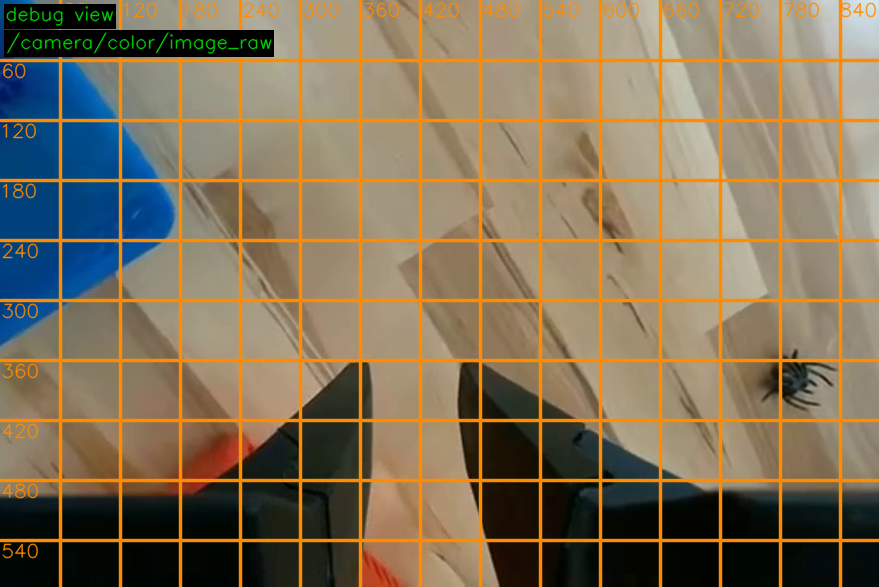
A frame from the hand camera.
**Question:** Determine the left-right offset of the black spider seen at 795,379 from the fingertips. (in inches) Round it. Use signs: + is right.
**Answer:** +7

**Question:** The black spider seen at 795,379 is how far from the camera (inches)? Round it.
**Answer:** 10

